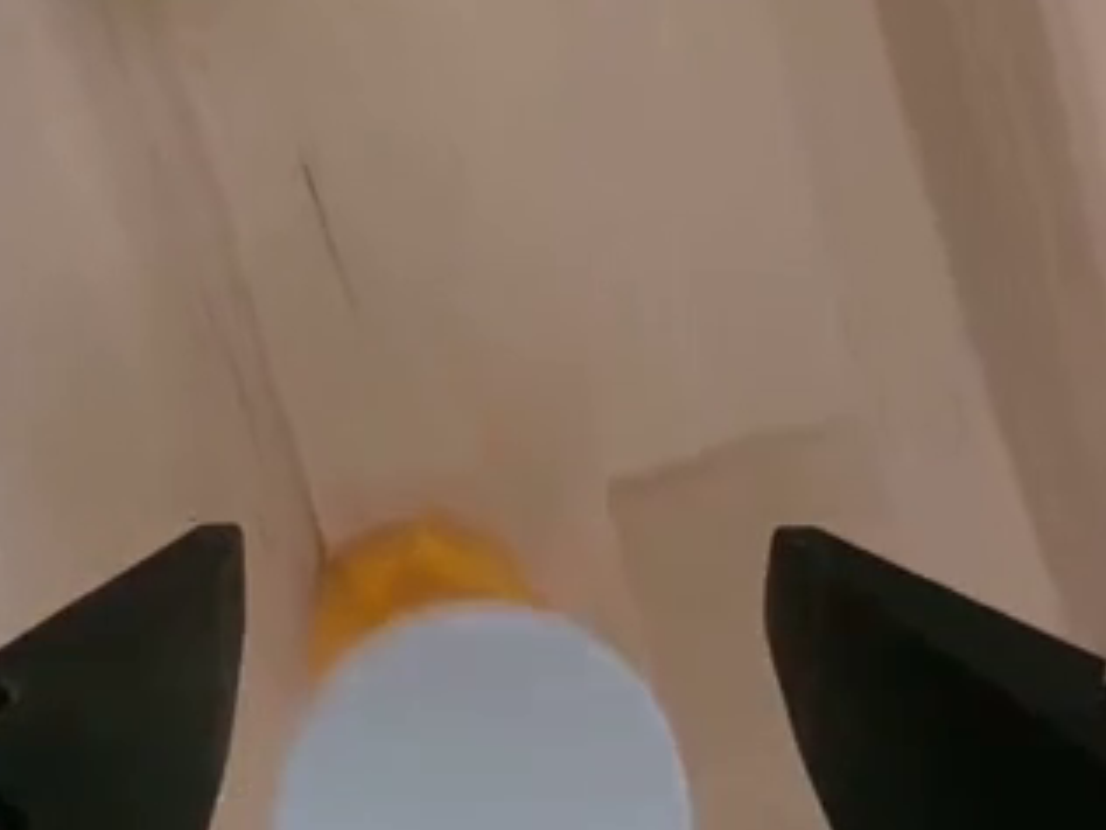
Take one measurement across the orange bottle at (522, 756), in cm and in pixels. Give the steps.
Actual size ≈ 4.0 cm
Edges: (285, 756), (680, 756)
Apparent size = 680 - 285 = 395 px
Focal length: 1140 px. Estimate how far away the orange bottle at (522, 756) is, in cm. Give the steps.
Depth = focal length × actual size / apparent size = 1140 × 4.0 / 395 = 11.5 cm
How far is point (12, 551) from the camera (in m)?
0.175
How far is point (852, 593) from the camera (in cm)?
9.0
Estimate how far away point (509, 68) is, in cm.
17.8
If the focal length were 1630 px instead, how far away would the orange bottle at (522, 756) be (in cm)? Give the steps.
Depth = focal length × actual size / apparent size = 1630 × 4.0 / 395 = 16.5 cm
